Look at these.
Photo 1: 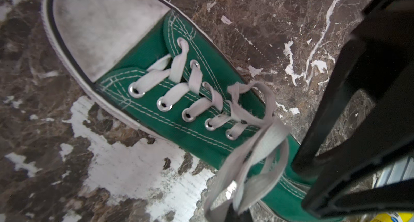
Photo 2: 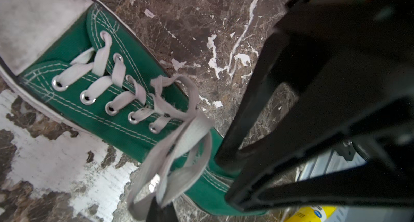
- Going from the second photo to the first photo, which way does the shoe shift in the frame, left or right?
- right
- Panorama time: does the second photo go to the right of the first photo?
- yes
